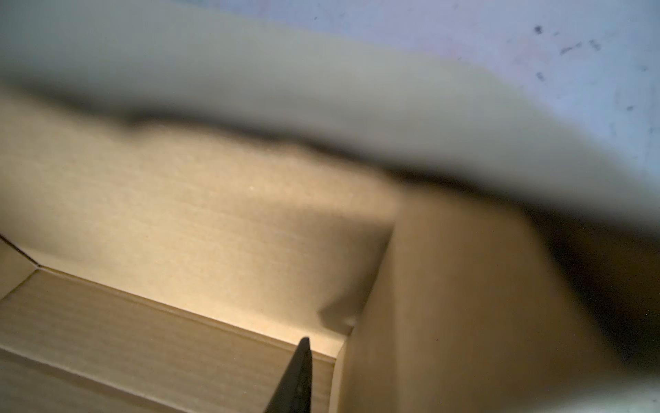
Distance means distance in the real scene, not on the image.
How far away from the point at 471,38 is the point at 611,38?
6.4cm

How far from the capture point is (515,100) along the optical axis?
11.6cm

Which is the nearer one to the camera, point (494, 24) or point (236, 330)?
point (494, 24)

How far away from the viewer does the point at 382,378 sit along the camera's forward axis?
7.1cm

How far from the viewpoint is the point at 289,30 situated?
12.1cm

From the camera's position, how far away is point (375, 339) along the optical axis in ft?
0.392

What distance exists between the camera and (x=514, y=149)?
120 mm

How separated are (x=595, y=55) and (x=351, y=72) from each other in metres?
0.116

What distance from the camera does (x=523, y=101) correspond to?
11.6 centimetres

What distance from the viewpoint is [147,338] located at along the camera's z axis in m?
0.135

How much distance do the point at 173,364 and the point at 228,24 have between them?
0.587 feet

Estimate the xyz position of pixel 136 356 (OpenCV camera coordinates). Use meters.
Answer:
(-0.114, 0.075, 0.132)

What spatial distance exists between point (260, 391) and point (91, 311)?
107 millimetres

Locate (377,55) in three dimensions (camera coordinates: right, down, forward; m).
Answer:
(0.021, -0.077, 0.119)

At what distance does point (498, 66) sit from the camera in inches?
4.53

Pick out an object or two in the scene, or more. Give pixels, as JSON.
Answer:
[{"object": "box", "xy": [196, 214]}]

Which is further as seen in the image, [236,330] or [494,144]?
[236,330]
